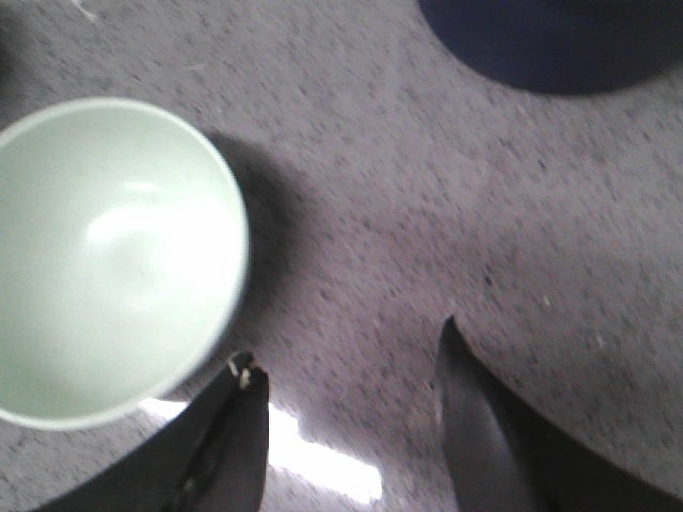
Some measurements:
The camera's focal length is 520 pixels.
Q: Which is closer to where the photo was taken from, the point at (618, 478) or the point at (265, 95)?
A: The point at (618, 478).
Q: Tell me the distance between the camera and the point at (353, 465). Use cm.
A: 22.2 cm.
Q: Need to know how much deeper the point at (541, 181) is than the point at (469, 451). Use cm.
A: 13.3 cm.
